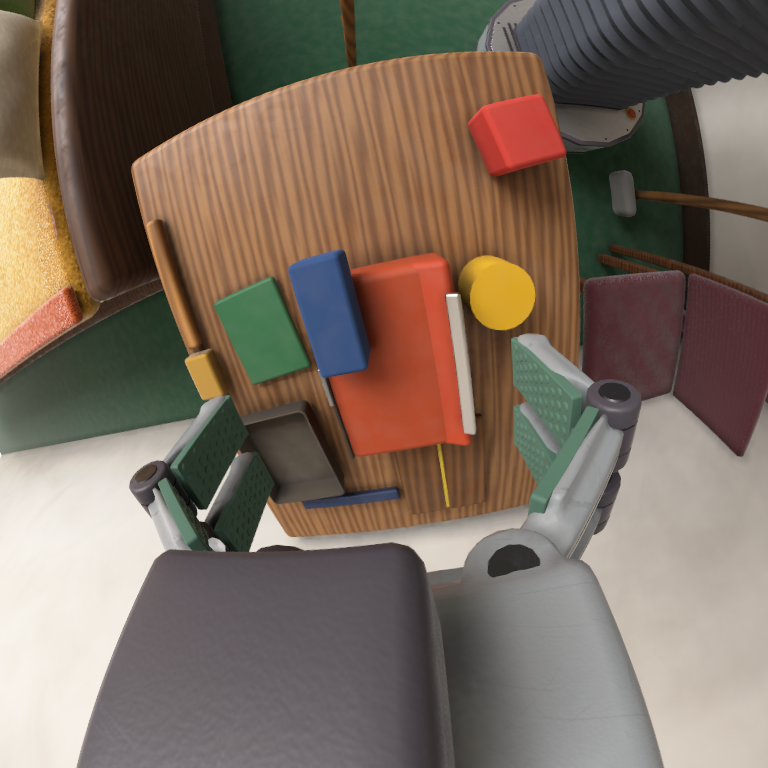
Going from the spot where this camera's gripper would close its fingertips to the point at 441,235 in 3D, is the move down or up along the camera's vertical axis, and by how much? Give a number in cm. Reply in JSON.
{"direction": "up", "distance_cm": 21.5}

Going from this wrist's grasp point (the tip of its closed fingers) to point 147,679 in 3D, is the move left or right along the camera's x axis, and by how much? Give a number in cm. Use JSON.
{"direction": "left", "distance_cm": 1.8}

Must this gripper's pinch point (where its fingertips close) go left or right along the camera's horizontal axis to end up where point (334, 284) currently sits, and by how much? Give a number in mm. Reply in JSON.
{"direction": "left", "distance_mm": 46}

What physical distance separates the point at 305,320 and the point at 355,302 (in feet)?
0.191

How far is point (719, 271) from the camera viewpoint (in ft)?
2.870

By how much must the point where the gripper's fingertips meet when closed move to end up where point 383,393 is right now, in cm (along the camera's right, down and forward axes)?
(0.2, -0.3, 30.4)

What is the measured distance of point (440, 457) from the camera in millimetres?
574

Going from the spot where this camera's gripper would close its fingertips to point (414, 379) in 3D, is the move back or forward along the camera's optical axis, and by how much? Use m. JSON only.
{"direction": "forward", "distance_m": 0.293}

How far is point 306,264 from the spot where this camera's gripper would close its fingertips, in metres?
0.231

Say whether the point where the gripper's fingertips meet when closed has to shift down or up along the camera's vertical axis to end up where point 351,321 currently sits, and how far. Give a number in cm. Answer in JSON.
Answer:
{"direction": "up", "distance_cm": 7.9}

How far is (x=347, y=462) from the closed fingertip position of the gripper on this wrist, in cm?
49.3

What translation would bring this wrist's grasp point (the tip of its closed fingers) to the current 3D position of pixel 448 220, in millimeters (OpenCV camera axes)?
(89, -234, 275)

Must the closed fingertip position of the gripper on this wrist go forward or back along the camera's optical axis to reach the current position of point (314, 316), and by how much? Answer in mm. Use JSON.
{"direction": "forward", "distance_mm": 199}

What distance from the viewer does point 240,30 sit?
69.5 cm

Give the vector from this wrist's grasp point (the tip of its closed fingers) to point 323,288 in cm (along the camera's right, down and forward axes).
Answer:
(-5.7, -11.0, 18.6)

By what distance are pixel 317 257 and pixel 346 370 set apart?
4.87 inches

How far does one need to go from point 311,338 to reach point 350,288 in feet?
0.218

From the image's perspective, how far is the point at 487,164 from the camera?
35.6cm

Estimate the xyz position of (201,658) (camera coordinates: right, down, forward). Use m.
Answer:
(-0.015, 0.023, 0.018)

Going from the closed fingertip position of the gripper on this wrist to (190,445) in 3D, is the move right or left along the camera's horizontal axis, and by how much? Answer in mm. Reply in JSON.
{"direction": "left", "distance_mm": 62}
